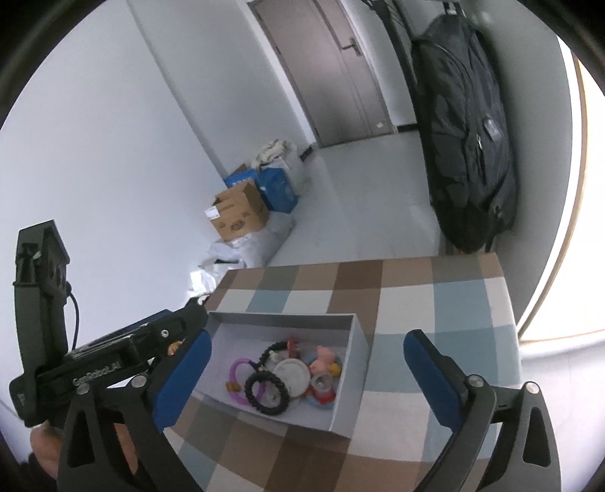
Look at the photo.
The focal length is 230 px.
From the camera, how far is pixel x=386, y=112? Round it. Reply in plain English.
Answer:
Relative to the camera, pixel x=386, y=112 sits at a depth of 1.87 meters.
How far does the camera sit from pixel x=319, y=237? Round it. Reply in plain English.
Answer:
In this image, the depth of pixel x=319, y=237 is roughly 1.16 meters.
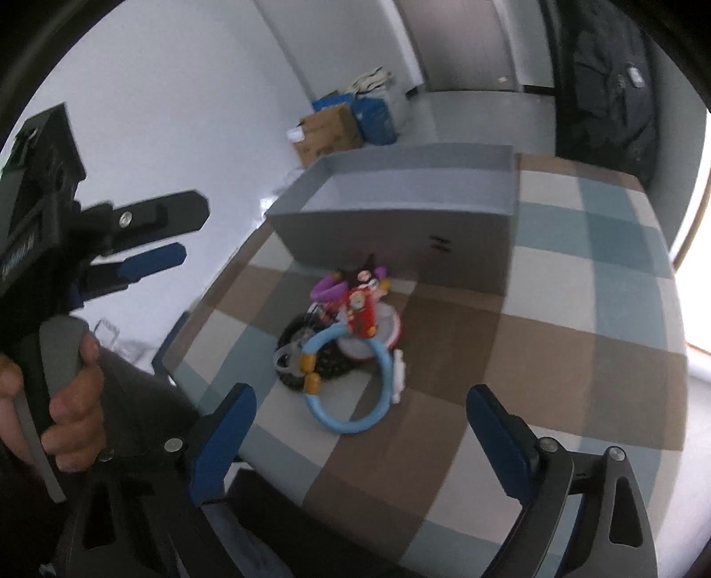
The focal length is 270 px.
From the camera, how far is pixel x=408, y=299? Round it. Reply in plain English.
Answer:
Relative to the camera, pixel x=408, y=299 sits at a depth of 0.19 meters.
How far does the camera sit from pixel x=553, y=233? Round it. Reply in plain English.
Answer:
In this image, the depth of pixel x=553, y=233 is roughly 0.17 meters.
